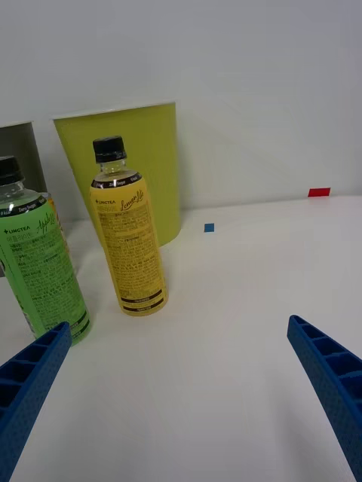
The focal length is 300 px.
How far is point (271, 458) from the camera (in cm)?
21.1
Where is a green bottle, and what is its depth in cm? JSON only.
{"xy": [34, 254], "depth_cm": 27.5}
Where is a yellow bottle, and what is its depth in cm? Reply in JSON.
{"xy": [121, 205], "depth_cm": 29.5}
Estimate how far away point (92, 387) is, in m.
0.282
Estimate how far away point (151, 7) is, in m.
0.492
